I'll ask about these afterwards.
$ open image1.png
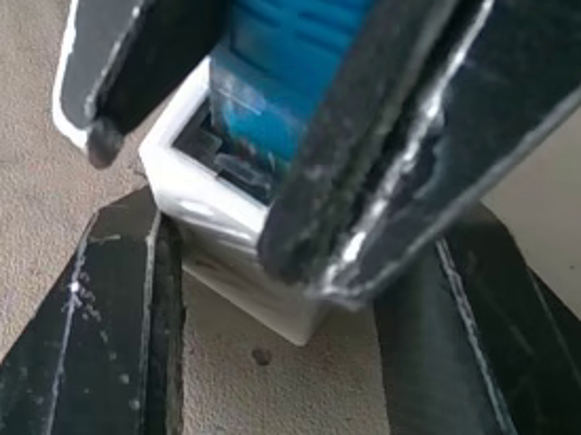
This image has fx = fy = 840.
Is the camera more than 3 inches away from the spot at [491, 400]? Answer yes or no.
no
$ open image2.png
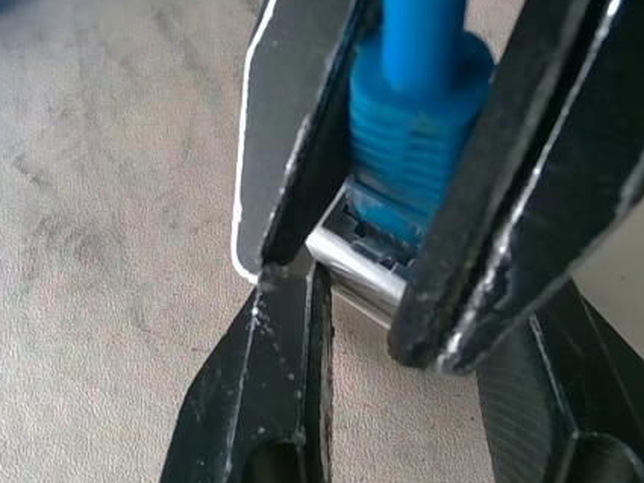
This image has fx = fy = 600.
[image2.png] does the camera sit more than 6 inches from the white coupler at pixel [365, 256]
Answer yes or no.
no
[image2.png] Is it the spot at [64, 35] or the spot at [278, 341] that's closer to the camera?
Between the spot at [64, 35] and the spot at [278, 341], the one that comes first in depth is the spot at [278, 341].
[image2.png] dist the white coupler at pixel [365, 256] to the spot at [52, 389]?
The white coupler at pixel [365, 256] and the spot at [52, 389] are 2.4 inches apart.
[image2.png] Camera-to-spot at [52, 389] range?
The camera is separated from the spot at [52, 389] by 4.2 inches.
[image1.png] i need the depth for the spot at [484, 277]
The spot at [484, 277] lies at roughly 3.1 inches from the camera.
